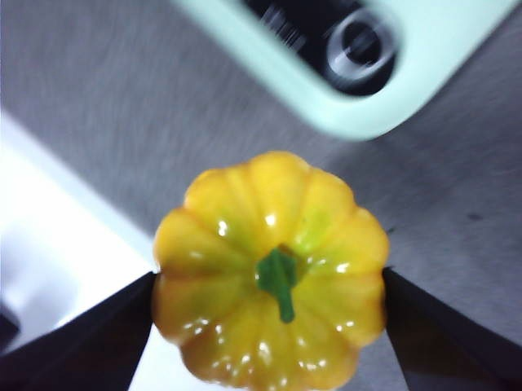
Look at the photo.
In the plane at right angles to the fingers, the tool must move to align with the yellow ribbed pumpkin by 0.0 cm right and 1.8 cm up.
